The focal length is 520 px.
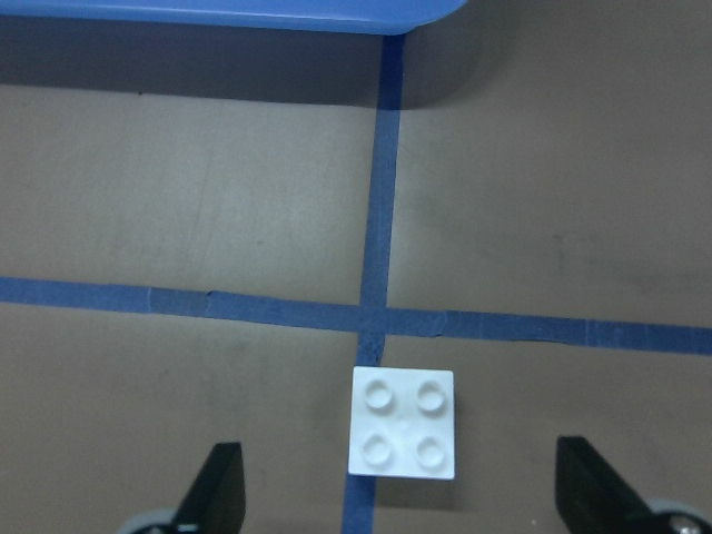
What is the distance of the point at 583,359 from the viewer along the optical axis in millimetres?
180

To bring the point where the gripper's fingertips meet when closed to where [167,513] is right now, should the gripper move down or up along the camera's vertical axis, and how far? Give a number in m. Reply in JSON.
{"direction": "down", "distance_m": 0.023}

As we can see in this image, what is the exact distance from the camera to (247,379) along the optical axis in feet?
0.602

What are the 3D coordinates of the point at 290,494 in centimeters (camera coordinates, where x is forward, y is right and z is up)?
(17.0, -2.2, -7.5)

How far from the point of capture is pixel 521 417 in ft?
0.574

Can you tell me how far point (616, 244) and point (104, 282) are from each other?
19.5 cm

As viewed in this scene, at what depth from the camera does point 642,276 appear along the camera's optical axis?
18.9cm

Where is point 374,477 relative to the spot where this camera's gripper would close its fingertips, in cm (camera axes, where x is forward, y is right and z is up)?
(1.1, -0.7, -1.2)

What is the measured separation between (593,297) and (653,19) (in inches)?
5.31

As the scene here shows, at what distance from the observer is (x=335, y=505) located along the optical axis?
0.169 meters

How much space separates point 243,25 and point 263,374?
135mm

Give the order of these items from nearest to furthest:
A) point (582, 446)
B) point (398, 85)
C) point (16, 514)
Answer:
1. point (582, 446)
2. point (16, 514)
3. point (398, 85)

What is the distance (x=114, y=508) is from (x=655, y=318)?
19.8 cm

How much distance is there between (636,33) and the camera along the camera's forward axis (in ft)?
0.737

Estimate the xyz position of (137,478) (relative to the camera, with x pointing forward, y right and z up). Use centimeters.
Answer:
(17.4, -7.4, -7.1)

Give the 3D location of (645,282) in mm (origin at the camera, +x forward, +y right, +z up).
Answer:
(188, 105, -5)

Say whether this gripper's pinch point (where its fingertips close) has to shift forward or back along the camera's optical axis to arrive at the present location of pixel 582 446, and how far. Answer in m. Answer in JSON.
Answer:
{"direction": "back", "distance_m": 0.023}

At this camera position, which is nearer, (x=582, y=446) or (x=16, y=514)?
(x=582, y=446)

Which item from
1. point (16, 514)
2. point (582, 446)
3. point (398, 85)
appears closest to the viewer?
point (582, 446)

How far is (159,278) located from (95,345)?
0.108ft

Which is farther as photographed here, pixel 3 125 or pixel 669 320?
pixel 3 125

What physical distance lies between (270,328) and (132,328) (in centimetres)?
5.2

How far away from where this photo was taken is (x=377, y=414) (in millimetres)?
159

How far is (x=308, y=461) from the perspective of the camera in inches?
6.83

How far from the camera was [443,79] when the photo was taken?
0.724ft

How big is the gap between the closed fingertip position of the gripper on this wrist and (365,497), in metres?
0.021

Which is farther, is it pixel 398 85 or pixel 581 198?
pixel 398 85
